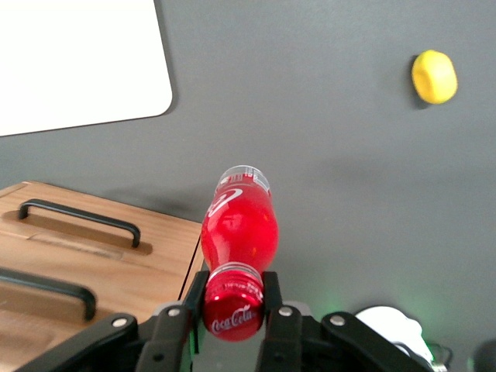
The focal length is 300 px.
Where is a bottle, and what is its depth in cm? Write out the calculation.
Location: (240, 232)
Opposite edges: (203, 253), (275, 253)
Apparent size = 275 - 203 = 72 px
Real size ≈ 4.4 cm
Distance from the camera = focal length * real size / apparent size = 300 * 4.4 / 72 = 18.3 cm
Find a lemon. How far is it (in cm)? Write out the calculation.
Location: (432, 70)
Opposite edges: (426, 50), (441, 102)
Apparent size = sqrt((441 - 426)^2 + (102 - 50)^2) = 54 px
Real size ≈ 8.4 cm
Distance from the camera = focal length * real size / apparent size = 300 * 8.4 / 54 = 46.7 cm
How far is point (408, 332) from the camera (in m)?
0.61
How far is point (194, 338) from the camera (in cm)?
12.0
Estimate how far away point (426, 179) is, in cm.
56.0
